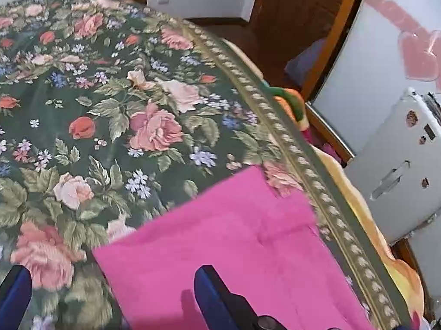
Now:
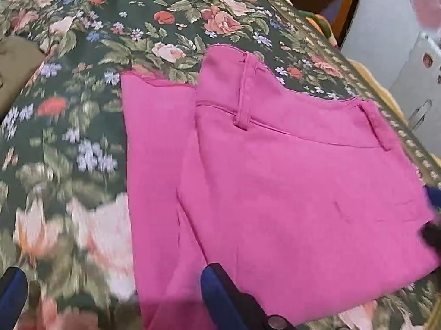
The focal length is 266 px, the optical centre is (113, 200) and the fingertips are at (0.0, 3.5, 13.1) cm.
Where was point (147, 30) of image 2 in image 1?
[57, 152]
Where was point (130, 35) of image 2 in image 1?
[35, 162]
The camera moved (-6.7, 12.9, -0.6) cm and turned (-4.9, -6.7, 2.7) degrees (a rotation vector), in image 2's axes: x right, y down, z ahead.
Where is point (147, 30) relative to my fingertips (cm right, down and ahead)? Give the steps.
In image 1: (57, 152)
Lens distortion: too large to triangulate
Depth ~ 26.0 cm
Right of the camera ~ 3.9 cm
Down from the camera ~ -19.7 cm
From the fingertips = (right, down, depth) - fingertips = (3.9, -19.7, 26.0) - (0.0, 3.5, 13.1) = (3.9, -23.2, 12.9) cm
If I closed now, would that point be between the fingertips? no
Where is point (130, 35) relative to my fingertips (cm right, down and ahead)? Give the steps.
In image 1: (35, 162)
Lens distortion: too large to triangulate
Depth ~ 25.3 cm
Right of the camera ~ 1.9 cm
Down from the camera ~ -18.4 cm
From the fingertips = (right, down, depth) - fingertips = (1.9, -18.4, 25.3) - (0.0, 3.5, 13.1) = (1.9, -21.9, 12.2) cm
If I closed now, would that point be between the fingertips? no
